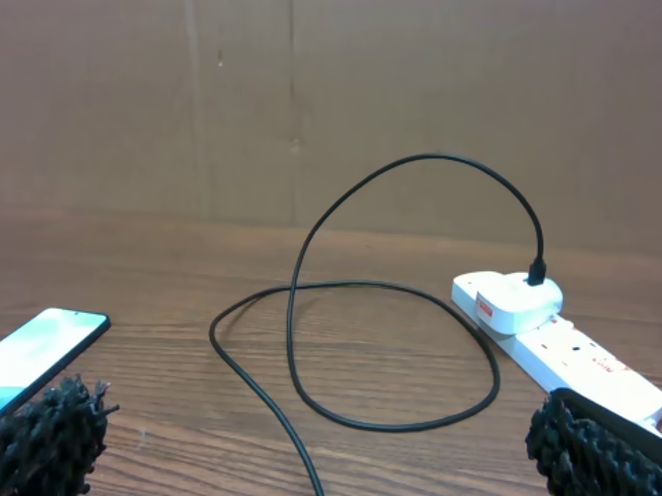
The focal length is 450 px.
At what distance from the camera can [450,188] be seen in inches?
23.48

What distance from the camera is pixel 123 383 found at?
361mm

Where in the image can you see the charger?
(435, 157)

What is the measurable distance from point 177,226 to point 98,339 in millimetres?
270

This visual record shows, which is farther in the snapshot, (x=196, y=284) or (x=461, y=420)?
(x=196, y=284)

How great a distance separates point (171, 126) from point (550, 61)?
497mm

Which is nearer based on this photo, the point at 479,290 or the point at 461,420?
the point at 461,420

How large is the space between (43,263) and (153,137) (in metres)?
0.228

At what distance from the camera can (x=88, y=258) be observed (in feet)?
1.849

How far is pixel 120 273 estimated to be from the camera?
0.527 meters

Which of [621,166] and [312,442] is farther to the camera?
[621,166]

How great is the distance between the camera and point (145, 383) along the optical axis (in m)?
0.362

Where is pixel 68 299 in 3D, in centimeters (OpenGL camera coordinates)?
(-28.2, -5.5, -47.6)

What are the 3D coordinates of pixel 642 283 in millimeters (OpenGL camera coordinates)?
(356, -40, -510)

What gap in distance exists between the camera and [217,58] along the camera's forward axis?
1.915 ft

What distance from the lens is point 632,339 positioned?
0.416 m

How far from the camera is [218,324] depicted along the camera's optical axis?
43.8 centimetres

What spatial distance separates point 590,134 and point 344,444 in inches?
18.48
